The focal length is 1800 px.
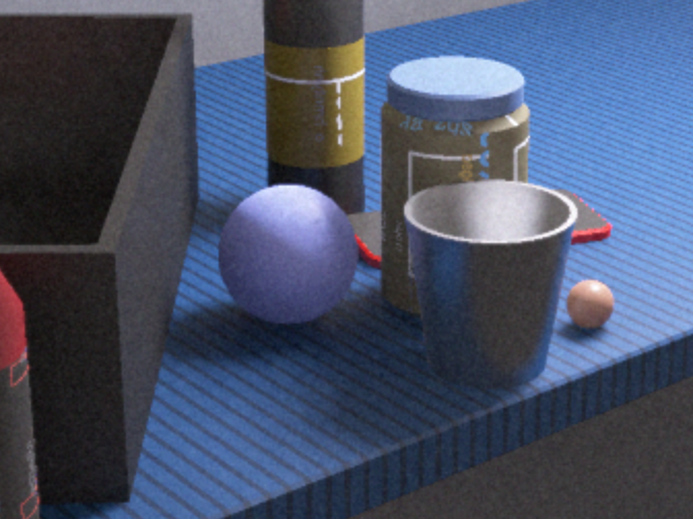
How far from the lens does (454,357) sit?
90.6 cm

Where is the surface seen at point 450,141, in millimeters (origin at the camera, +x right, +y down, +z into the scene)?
(54, -62, 935)

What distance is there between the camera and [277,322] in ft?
3.188

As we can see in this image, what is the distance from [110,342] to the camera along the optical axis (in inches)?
30.93

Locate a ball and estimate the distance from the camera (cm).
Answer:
(287, 254), 94.1 cm

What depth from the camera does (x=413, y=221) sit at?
891 millimetres

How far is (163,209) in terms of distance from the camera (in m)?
0.958

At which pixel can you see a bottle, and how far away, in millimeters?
(314, 40), 1064 millimeters

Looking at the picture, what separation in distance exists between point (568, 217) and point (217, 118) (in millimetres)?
458

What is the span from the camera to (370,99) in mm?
1349

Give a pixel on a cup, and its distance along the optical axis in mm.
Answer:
(489,283), 877 mm

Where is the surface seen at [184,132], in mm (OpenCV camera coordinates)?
(-94, -74, 1069)

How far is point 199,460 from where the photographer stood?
84.9 centimetres

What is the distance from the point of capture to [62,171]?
115.1cm
